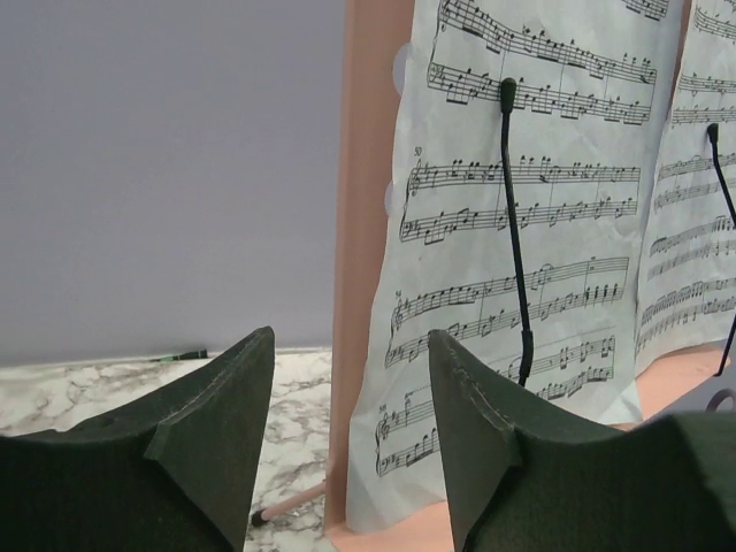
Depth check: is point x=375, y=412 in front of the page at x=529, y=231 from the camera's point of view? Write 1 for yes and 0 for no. 1
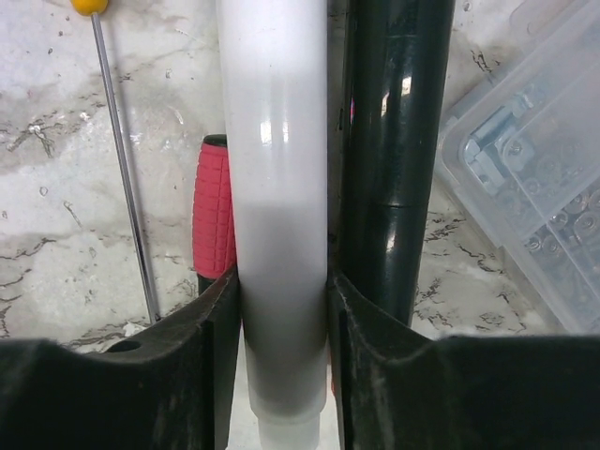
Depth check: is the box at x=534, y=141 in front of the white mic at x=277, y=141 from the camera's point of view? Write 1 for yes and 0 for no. 0
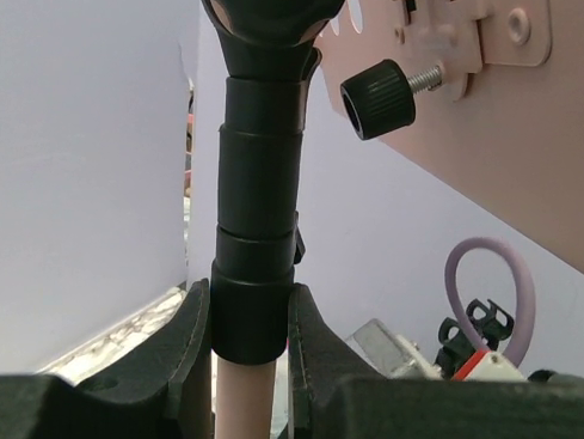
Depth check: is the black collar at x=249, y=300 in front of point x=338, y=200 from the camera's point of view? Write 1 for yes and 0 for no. 1
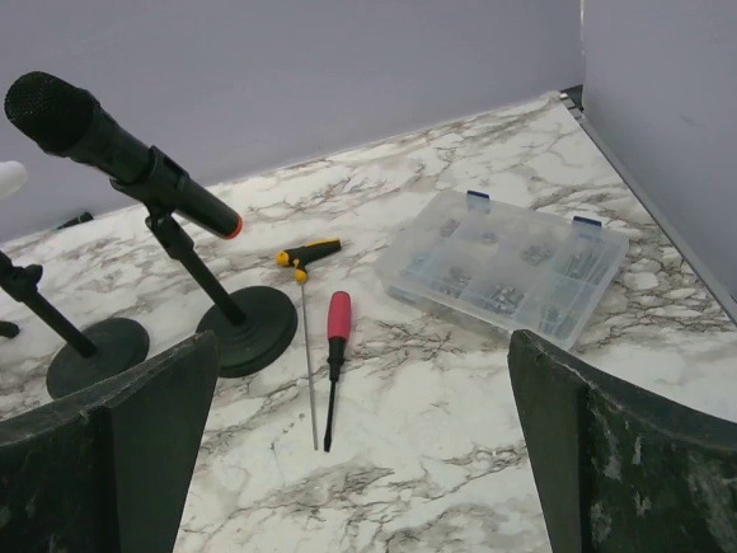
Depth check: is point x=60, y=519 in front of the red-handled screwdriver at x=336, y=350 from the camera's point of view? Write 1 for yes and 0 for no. 1
